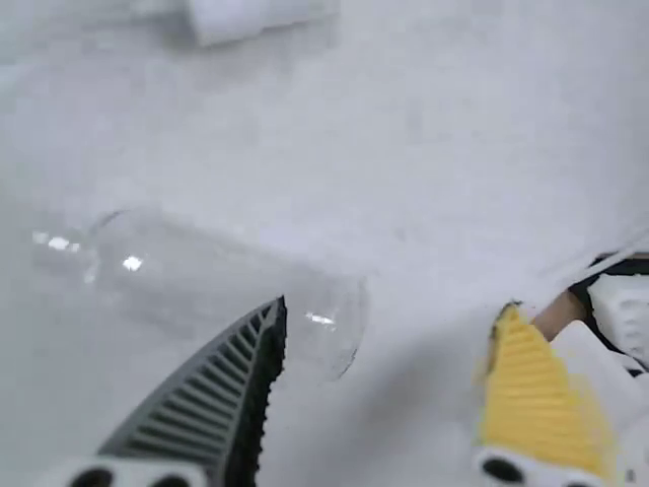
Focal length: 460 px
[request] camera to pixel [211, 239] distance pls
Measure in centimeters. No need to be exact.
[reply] 18 cm.
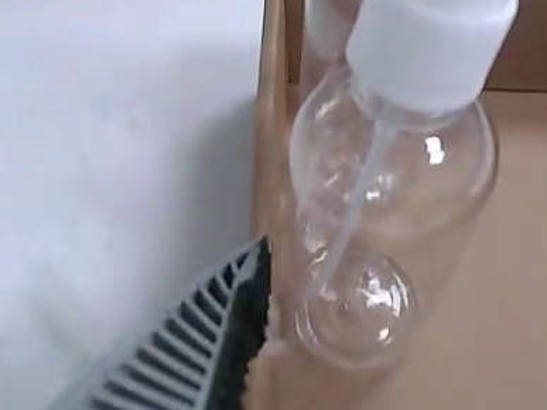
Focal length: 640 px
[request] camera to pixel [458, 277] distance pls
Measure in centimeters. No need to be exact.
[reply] 23 cm.
